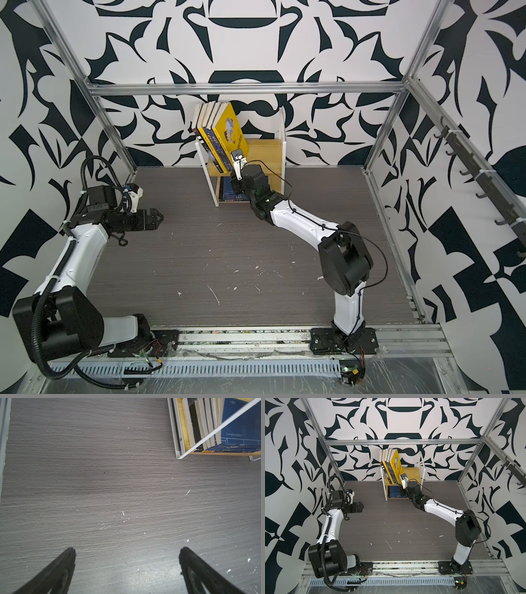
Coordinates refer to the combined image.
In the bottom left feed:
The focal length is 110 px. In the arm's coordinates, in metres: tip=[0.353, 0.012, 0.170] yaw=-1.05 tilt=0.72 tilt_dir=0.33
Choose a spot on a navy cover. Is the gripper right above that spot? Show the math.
Navy cover: pixel (251, 428)
Going straight down, the gripper lands at: (114, 533)
Error right in the picture ≈ 0.318 m
Error up in the picture ≈ 0.225 m
Picture right, in the arm's axes = (cos(yaw), sin(yaw)) = (cos(-1.05), sin(-1.05)) = (0.498, -0.867)
Picture up, in the arm's axes = (-sin(yaw), cos(yaw)) = (0.867, 0.498)
Move = error right × picture right + error up × picture up = 0.318 × (0.498, -0.867) + 0.225 × (0.867, 0.498) = (0.353, -0.164) m
New position = tip + move = (0.353, 0.012) + (0.353, -0.164) = (0.706, -0.152) m
Length of the move = √(0.353² + (-0.164)²) = 0.389 m
Lined up (within 0.02 m)? 0.389 ≥ 0.02, so no
